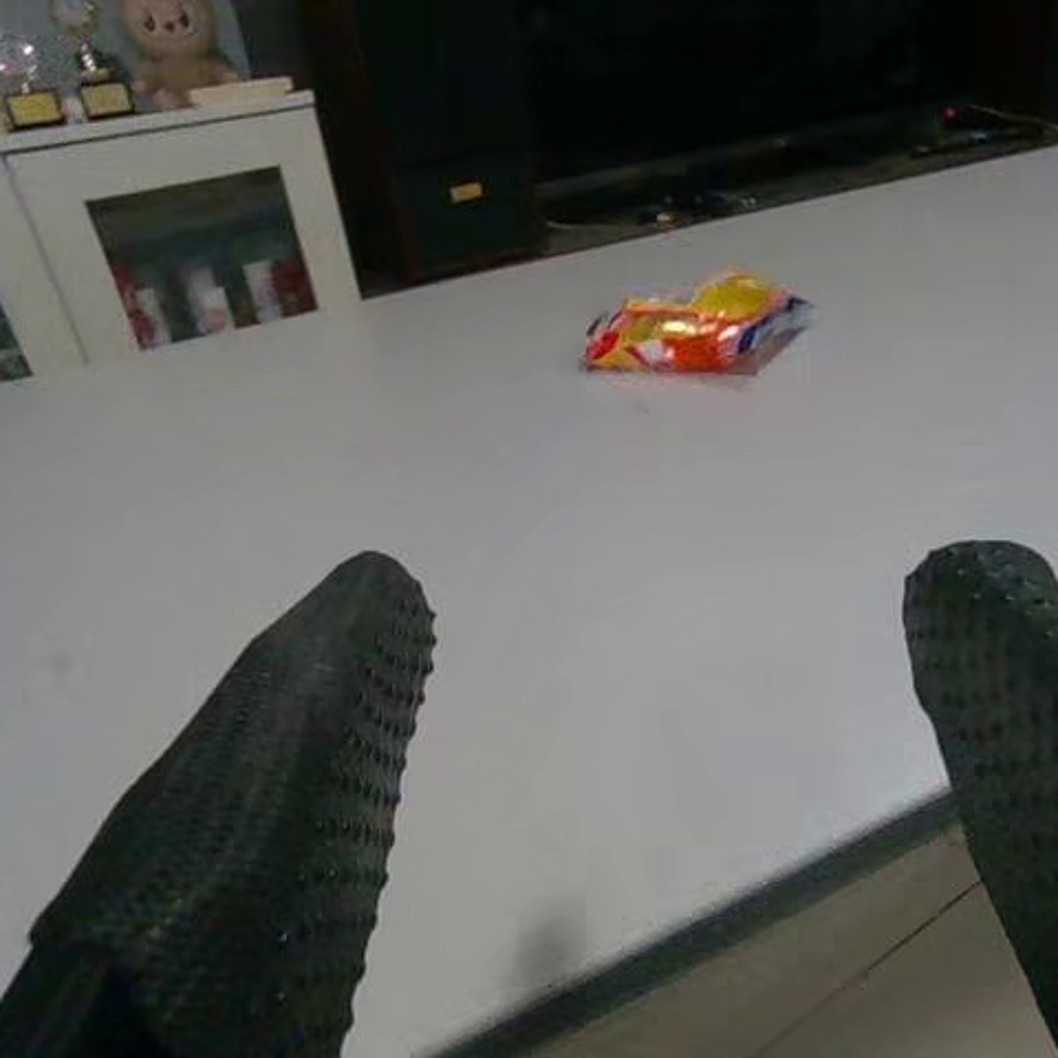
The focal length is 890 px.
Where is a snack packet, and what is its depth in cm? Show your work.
Location: (735, 320)
Endpoints: (599, 320), (808, 324)
Span in the image = √((808 - 599)² + (324 - 320)²) = 209 px
Physical span ≈ 12.8 cm
Depth = focal length · physical span / span in the image = 890 · 12.8 / 209 = 54.5 cm
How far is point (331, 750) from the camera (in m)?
0.071
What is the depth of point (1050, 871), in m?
0.074
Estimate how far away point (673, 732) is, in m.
0.244
